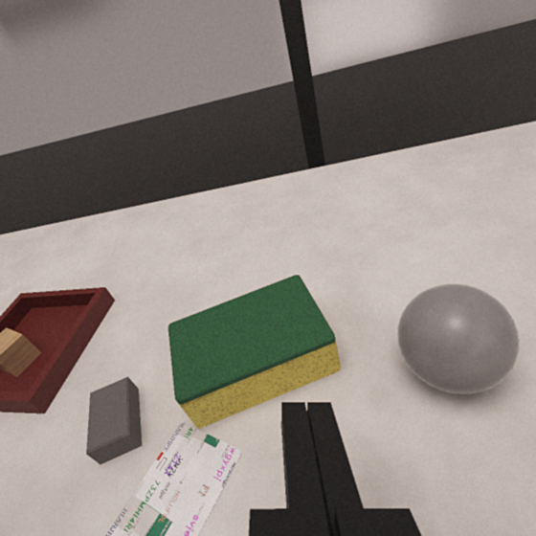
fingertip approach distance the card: 5.6 cm
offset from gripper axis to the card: left: 7.2 cm / down: 8.9 cm
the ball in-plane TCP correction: right: 8.6 cm / up: 1.6 cm
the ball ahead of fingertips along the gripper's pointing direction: 4.2 cm
